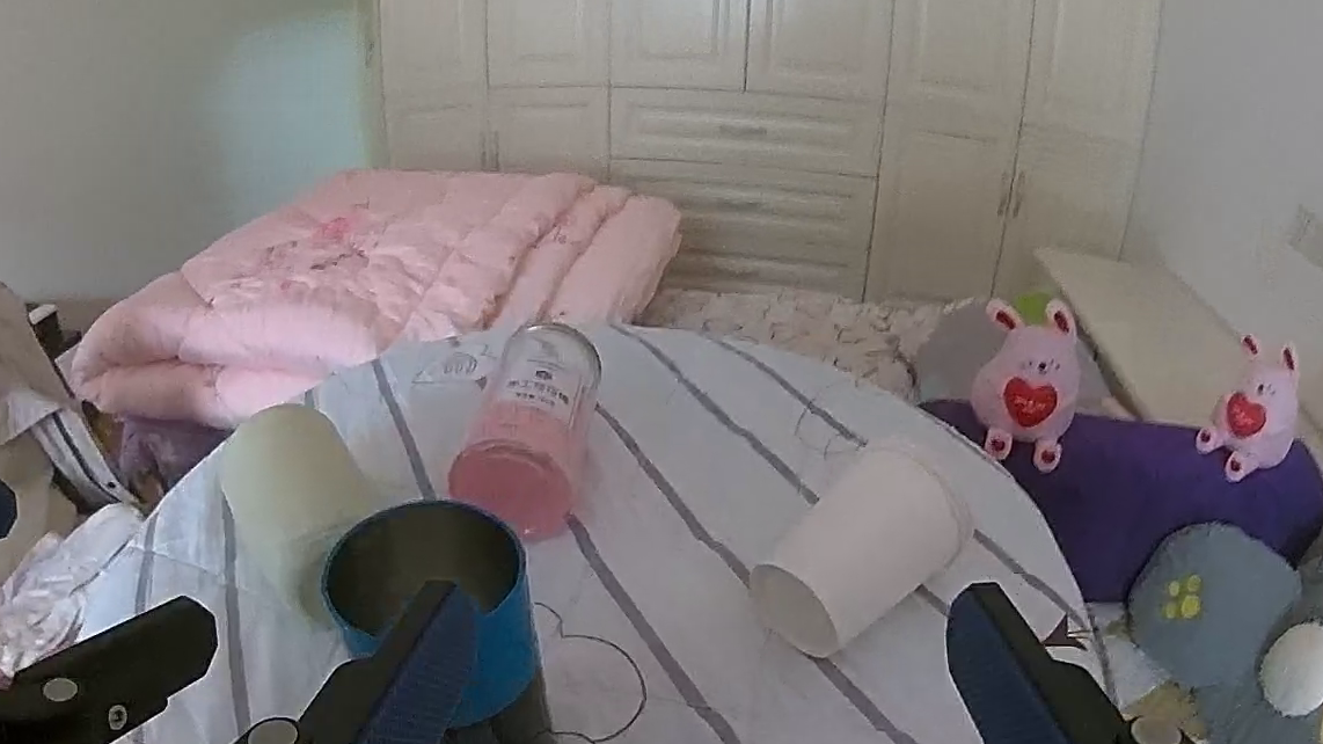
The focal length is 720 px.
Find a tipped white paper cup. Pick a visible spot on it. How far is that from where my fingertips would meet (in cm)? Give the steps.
Where the fingertips would meet: pixel (714, 604), depth ≈ 12.9 cm
Tipped white paper cup: pixel (856, 562), depth ≈ 29.1 cm
Forward = object depth - fingertip depth = 29.1 - 12.9 = 16.2 cm
Right of the fingertips ≈ 6.1 cm
Down from the fingertips ≈ 2.9 cm
Distance = √(forward² + right² + down²) = √(16.2² + 6.1² + 2.9²) = 17.6 cm
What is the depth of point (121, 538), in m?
0.624
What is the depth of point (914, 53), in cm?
171.7
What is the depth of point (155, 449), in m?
1.042
